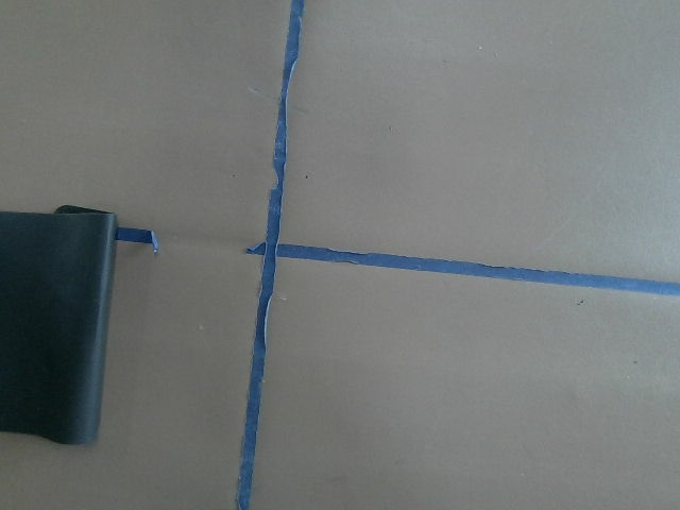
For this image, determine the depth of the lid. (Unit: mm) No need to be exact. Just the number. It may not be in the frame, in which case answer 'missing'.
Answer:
missing
Point to the flat black mat. It may not be in the frame, in which case answer 'missing'.
Answer:
x=48, y=324
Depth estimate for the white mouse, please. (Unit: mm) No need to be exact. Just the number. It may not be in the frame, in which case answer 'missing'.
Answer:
missing
Let me check the distance from the spot at x=197, y=180 to the spot at x=315, y=294. (Unit: mm) No need to be exact. Just the number.
Answer:
125
Estimate the camera's range to the spot at x=322, y=483. (Unit: mm) No need to be exact. Just the number.
Answer:
378
